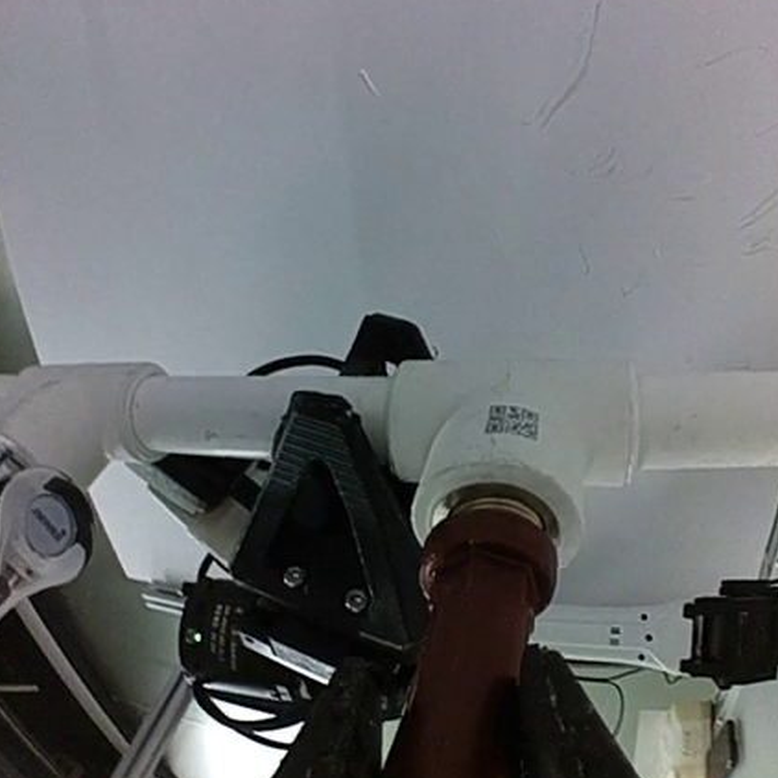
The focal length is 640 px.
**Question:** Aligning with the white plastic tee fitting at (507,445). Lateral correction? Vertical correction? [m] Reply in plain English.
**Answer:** Needs 0.011 m right and 0.012 m up to point at the white plastic tee fitting at (507,445).

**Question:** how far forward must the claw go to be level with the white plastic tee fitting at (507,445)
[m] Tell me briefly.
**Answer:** Estimated 0.051 m.

